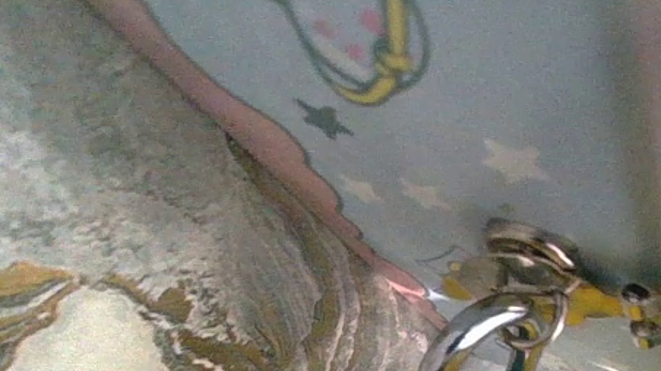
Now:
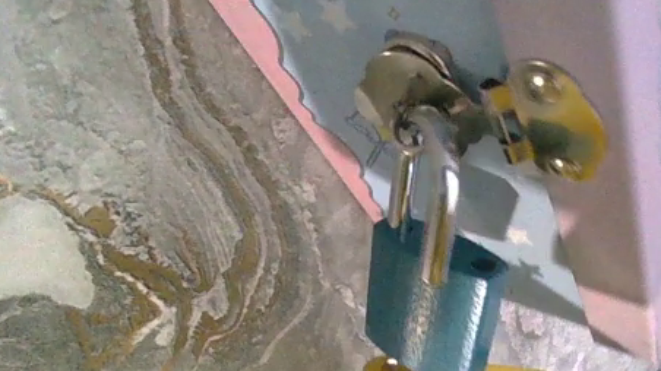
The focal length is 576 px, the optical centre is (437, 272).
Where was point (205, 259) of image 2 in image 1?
[285, 328]
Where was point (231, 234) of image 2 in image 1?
[310, 296]
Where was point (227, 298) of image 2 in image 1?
[307, 368]
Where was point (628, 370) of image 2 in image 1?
out of view
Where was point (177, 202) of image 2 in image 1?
[255, 268]
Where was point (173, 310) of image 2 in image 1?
out of view
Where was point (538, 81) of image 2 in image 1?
moved
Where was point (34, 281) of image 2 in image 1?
out of view
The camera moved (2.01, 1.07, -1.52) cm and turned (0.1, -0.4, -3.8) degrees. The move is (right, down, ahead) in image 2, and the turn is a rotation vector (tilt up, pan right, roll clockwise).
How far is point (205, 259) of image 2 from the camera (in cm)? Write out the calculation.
Match in image 1: (285, 328)
Lens distortion: small
With the camera's turn undone = (285, 328) rotated by (-0.1, 0.4, 3.8) degrees = (286, 319)
Parallax in x = 286 - 205 = 81 px
Pixels from centre = 286 - 437 = -151 px
Depth = (focal length * move right - pixels from centre * move ahead) / parallax = (576 * 2.01 - (-151) * (-1.52)) / 81 = (1157.76 - 229.52) / 81 = 928.24 / 81 = 11.5 cm
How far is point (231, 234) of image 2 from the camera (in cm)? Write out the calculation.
Match in image 1: (310, 296)
Lens distortion: small
With the camera's turn undone = (310, 296) rotated by (-0.1, 0.4, 3.8) degrees = (313, 289)
Parallax in x = 313 - 231 = 82 px
Pixels from centre = 313 - 437 = -124 px
Depth = (focal length * move right - pixels from centre * move ahead) / parallax = (576 * 2.01 - (-124) * (-1.52)) / 82 = (1157.76 - 188.48) / 82 = 969.28 / 82 = 11.8 cm
